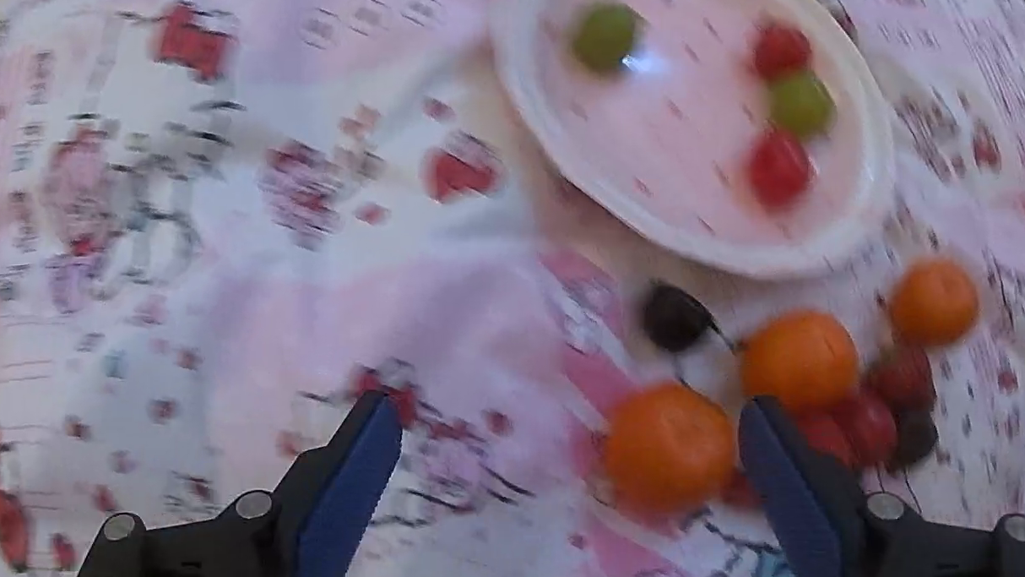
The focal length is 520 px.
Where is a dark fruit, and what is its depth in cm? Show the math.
Location: (675, 319)
Opposite edges: (647, 296), (698, 342)
Size in pixels = sqrt((698 - 647)^2 + (342 - 296)^2) = 69 px
True size: about 2.4 cm
Depth = focal length * true size / size in pixels = 520 * 2.4 / 69 = 18.1 cm
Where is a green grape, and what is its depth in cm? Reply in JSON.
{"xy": [609, 26], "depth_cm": 20.4}
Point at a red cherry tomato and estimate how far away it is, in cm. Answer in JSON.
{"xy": [778, 167], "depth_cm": 20.3}
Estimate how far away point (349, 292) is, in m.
0.16
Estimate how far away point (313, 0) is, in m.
0.19
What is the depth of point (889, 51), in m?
0.25
